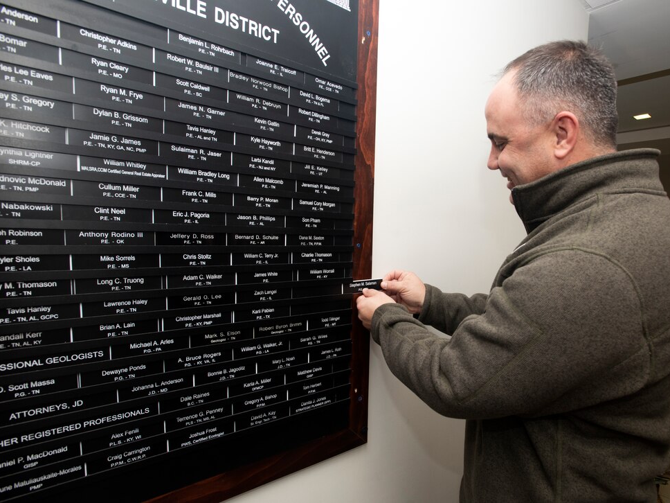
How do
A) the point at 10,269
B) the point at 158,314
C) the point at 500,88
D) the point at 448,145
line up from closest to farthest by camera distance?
the point at 10,269 → the point at 158,314 → the point at 500,88 → the point at 448,145

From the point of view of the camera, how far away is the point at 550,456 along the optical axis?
0.76m

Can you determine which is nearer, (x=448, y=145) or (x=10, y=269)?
(x=10, y=269)

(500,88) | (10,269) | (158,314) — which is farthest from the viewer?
(500,88)

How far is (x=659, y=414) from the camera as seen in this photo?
2.50 feet

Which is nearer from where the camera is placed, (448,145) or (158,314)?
(158,314)

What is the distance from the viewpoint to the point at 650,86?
3016mm

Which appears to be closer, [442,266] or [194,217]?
[194,217]

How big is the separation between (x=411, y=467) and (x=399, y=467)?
2.5 inches

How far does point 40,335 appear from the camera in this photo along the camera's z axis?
24.7 inches

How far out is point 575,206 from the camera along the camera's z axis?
766 millimetres

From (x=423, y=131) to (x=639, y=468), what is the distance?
0.97 meters

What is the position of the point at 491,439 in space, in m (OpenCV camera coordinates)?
(0.36, 0.43, 0.88)

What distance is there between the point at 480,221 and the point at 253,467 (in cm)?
111

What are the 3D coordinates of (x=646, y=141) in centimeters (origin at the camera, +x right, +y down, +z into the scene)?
(378, -133, 466)

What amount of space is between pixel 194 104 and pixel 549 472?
1.00m

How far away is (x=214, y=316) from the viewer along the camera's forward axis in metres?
0.80

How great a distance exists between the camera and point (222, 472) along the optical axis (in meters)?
0.84

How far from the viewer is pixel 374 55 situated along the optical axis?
3.38 feet

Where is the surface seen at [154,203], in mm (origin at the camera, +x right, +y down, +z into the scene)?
(-330, -88, 716)

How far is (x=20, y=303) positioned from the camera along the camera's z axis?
0.60 meters

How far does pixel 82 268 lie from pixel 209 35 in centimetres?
50

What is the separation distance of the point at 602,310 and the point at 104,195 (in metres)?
0.86
